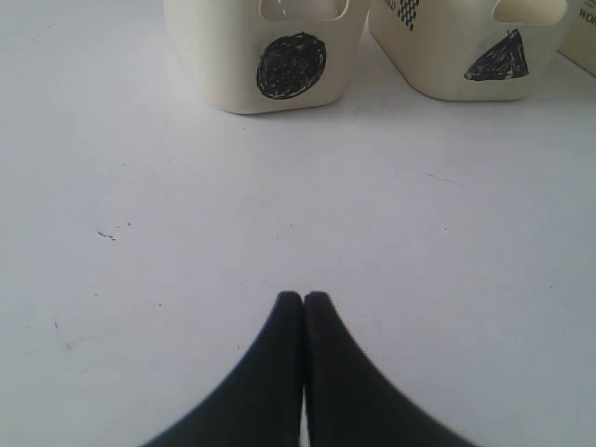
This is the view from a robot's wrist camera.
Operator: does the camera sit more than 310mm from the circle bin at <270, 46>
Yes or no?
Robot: yes
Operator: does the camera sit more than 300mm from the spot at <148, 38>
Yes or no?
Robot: yes
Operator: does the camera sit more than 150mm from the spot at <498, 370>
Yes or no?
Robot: yes
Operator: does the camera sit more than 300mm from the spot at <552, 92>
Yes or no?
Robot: yes
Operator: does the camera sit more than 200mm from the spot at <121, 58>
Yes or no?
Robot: yes
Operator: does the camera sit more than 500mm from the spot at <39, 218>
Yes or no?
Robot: no
